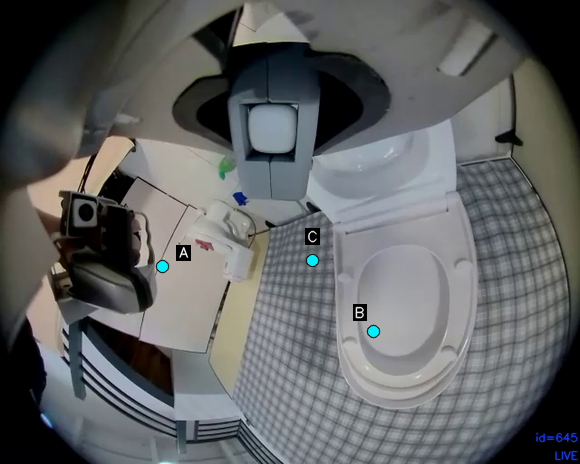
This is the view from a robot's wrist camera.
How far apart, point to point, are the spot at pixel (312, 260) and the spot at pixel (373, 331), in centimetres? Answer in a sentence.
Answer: distance from the spot at pixel (312, 260) to the spot at pixel (373, 331) is roughly 56.3cm
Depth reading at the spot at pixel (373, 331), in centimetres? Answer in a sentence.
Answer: The distance between the lens and the spot at pixel (373, 331) is 28.6cm.
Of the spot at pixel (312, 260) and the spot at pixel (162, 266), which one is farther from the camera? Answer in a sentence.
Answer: For the spot at pixel (162, 266) versus the spot at pixel (312, 260), the deeper object is the spot at pixel (162, 266).
